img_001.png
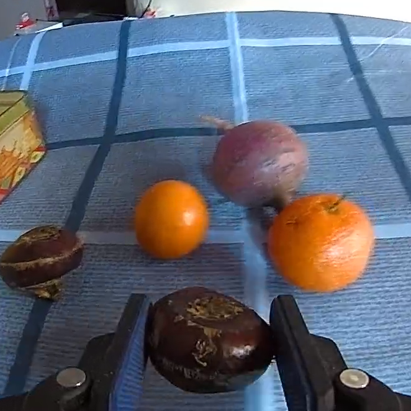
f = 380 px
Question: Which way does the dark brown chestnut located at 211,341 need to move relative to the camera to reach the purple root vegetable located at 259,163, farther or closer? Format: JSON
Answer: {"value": "farther"}

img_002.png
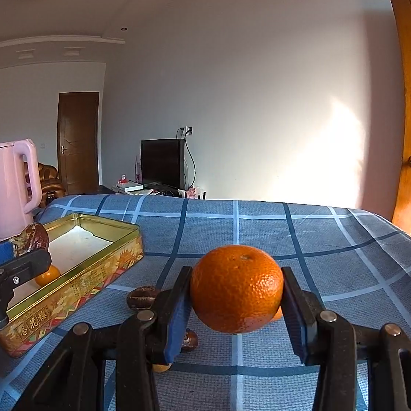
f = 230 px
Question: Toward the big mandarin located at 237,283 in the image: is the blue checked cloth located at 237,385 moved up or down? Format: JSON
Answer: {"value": "up"}

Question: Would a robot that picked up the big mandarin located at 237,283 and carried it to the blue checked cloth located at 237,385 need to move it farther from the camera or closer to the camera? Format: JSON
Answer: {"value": "farther"}

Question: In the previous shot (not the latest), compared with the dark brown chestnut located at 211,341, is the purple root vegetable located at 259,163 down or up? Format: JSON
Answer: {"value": "up"}

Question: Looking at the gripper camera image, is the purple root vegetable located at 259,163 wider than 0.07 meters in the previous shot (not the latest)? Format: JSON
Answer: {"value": false}

